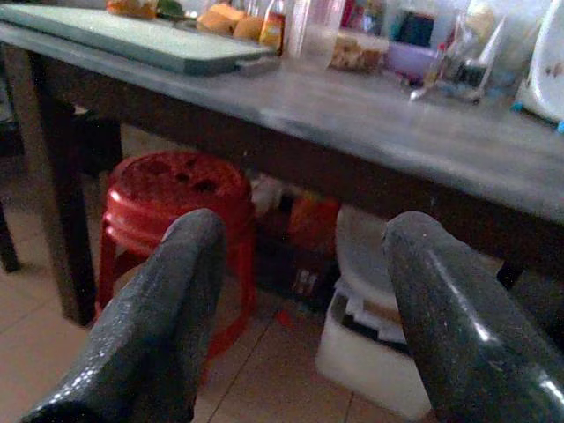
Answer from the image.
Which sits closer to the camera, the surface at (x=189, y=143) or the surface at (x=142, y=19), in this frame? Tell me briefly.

The surface at (x=189, y=143).

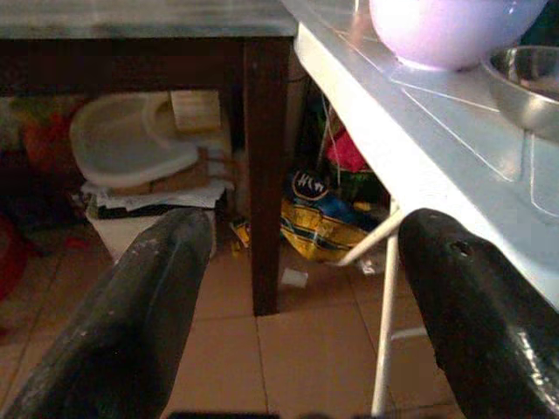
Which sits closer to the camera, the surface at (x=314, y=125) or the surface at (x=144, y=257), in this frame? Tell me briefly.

The surface at (x=144, y=257).

